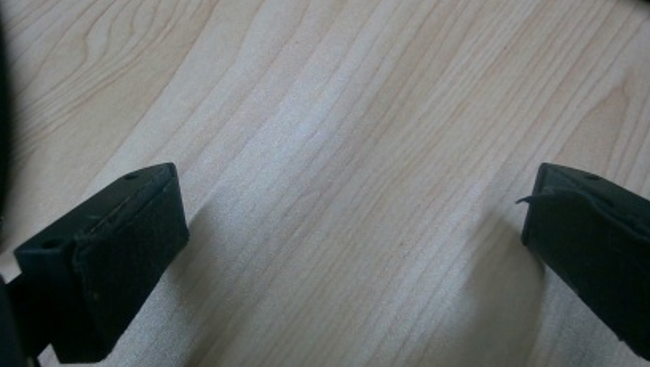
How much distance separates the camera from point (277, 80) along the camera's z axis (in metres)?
0.116

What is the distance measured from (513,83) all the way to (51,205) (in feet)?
0.486

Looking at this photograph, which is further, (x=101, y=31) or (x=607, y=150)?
(x=101, y=31)

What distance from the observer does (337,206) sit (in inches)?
3.91

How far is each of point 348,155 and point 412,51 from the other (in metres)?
0.047

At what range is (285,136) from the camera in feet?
0.355

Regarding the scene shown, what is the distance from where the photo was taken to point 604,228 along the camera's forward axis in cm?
6.3

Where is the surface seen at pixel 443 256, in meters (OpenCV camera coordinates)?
(0.032, 0.020, 0.094)

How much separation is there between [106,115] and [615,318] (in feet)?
0.464

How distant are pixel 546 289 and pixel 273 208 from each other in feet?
0.252

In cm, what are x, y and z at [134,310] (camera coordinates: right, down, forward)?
(-3.6, 2.4, 6.6)

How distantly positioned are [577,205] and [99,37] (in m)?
0.154

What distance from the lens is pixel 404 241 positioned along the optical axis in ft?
0.313

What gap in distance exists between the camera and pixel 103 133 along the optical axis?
109 mm

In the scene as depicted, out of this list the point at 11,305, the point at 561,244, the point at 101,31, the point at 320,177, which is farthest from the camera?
the point at 101,31

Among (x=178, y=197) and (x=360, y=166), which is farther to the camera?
(x=360, y=166)

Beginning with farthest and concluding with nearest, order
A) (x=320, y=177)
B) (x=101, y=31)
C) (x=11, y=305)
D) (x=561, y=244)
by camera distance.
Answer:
(x=101, y=31) → (x=320, y=177) → (x=561, y=244) → (x=11, y=305)

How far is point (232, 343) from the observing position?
0.283 ft

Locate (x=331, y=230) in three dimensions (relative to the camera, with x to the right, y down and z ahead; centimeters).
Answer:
(0.2, 1.3, 9.7)

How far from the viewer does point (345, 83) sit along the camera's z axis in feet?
0.379

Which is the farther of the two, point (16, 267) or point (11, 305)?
point (16, 267)

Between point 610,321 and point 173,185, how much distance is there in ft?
0.307

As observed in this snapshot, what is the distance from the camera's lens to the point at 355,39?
0.402ft
